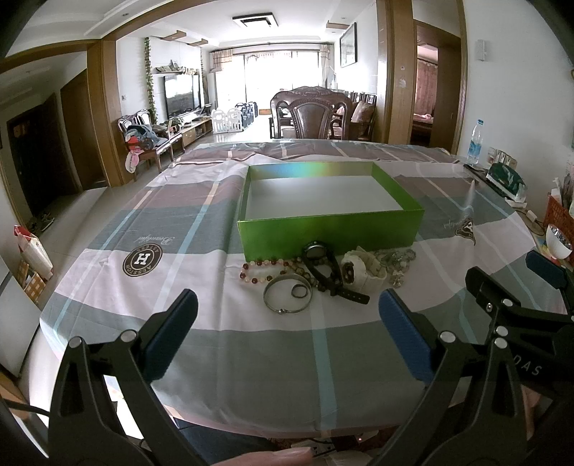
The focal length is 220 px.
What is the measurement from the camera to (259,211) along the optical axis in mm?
408

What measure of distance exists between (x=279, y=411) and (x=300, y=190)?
1.278ft

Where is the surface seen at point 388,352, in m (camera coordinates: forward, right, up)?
(0.192, 0.110, -0.135)

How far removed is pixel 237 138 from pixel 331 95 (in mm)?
3290

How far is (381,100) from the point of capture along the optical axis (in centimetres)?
202.7

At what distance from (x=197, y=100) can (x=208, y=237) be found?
17.675 ft

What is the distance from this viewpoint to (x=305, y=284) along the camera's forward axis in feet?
0.910

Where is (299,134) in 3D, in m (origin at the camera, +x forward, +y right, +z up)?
(1.131, 0.070, 0.507)

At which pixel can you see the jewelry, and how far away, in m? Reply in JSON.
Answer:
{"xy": [323, 272], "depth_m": 0.292}

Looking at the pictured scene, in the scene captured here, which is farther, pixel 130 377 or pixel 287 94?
pixel 287 94

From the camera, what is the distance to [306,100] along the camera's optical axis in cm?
103.6

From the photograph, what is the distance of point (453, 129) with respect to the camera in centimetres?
222.0

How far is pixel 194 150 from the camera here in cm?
79.1

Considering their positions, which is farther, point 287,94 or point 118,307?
point 287,94

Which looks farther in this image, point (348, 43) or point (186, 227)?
point (348, 43)

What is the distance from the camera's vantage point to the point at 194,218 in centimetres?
41.0

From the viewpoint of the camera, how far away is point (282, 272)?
11.44 inches

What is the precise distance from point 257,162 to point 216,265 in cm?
39.8

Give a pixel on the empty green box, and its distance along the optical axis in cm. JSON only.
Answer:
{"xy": [330, 229], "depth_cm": 28.7}
